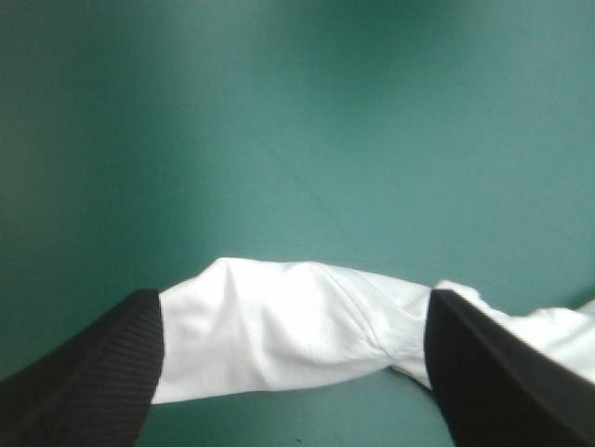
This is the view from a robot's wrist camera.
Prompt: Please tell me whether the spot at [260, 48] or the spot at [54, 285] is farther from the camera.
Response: The spot at [260, 48].

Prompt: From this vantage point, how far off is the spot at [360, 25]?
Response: 16.0 in.

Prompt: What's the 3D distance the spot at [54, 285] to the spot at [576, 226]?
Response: 15.5 in.

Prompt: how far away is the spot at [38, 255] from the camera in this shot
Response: 12.2 in.

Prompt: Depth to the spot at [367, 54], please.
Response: 15.7 in.

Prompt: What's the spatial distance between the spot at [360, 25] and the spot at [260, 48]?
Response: 3.7 in.

